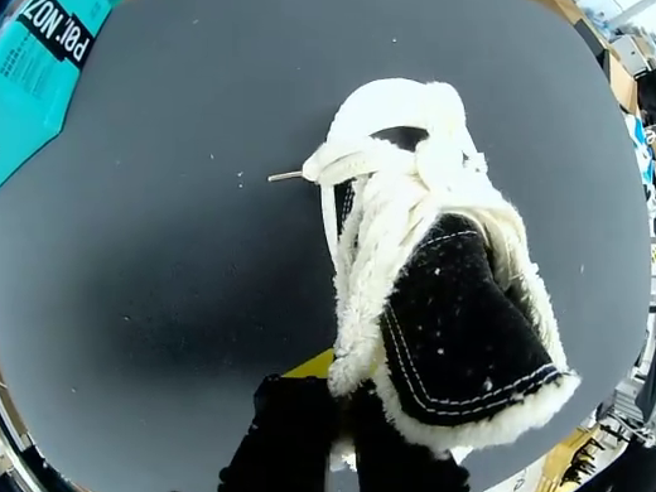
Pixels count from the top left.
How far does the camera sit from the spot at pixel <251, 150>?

About 16.1 cm.

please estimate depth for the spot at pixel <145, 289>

The camera is 15.4 cm from the spot at pixel <145, 289>.

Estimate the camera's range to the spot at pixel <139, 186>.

Roughly 15.6 cm.

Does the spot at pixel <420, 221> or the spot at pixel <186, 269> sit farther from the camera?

The spot at pixel <186, 269> sits farther back.

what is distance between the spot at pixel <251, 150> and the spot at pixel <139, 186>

Just about 9.0 cm.

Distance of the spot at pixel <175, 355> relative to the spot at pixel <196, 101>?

It's about 18.3 cm.

